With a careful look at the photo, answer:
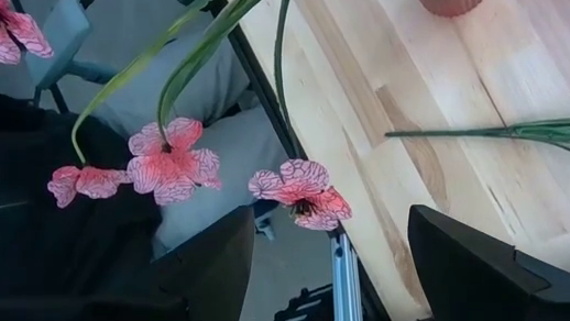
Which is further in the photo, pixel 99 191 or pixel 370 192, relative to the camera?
pixel 370 192

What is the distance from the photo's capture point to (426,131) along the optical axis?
0.322 meters

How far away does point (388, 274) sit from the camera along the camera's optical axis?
361 millimetres

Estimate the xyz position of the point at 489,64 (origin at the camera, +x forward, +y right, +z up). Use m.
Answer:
(0.288, 0.170, 0.080)

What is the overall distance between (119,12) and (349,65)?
1760 millimetres

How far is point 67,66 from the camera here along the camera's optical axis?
0.865 m

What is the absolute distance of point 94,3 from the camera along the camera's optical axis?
1.852 m

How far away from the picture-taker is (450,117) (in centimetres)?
30.9

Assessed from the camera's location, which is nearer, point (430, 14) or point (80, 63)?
point (430, 14)

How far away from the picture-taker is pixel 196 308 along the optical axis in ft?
0.202

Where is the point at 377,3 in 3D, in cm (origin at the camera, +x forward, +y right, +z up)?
(32.8, 8.7, 14.6)

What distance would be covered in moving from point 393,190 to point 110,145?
609 millimetres

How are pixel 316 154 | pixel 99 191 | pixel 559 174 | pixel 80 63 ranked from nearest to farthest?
pixel 99 191 < pixel 559 174 < pixel 316 154 < pixel 80 63

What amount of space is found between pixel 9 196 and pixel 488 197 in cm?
56.2

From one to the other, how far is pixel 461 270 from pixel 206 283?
0.054 metres

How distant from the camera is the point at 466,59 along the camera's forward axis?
0.973 feet

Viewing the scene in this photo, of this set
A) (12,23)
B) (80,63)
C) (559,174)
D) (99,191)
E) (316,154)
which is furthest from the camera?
(80,63)

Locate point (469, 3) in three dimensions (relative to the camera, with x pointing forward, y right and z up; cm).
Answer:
(27.0, 14.4, 12.2)

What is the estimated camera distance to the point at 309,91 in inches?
14.86

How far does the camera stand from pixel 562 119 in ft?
0.870

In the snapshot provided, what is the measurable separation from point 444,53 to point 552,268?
280 mm

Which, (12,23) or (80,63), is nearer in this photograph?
(12,23)

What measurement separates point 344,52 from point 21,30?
0.918 feet
